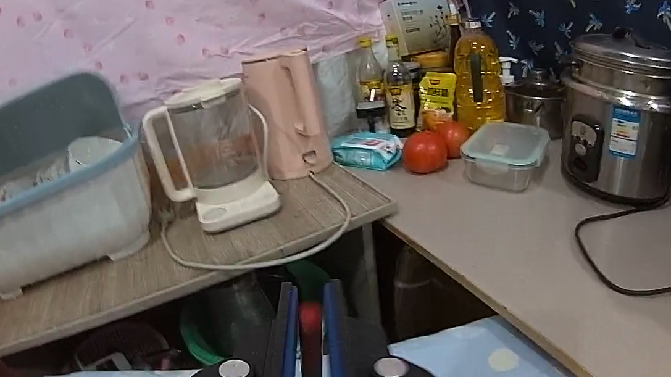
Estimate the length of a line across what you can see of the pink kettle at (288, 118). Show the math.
Physical size ≈ 23.9 cm
Endpoints: (273, 54), (302, 176)
Size in pixels = sqrt((302 - 273)^2 + (176 - 54)^2) = 125 px
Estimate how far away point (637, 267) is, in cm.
37.2
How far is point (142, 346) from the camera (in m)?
0.75
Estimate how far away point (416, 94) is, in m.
0.88
